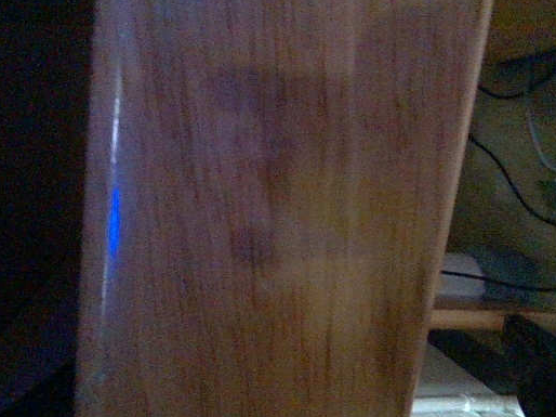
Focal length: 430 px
depth from camera for the point at [309, 363]
Answer: 0.068 metres
In this picture, how far from the camera is the wooden board near [270, 230]?
Answer: 0.064 metres
For the log: distance between the point at [309, 363] and the wooden board near [270, 230]?
Answer: 0.023 metres
In this picture, how far from the camera is the point at [228, 197]?
Answer: 0.063 metres
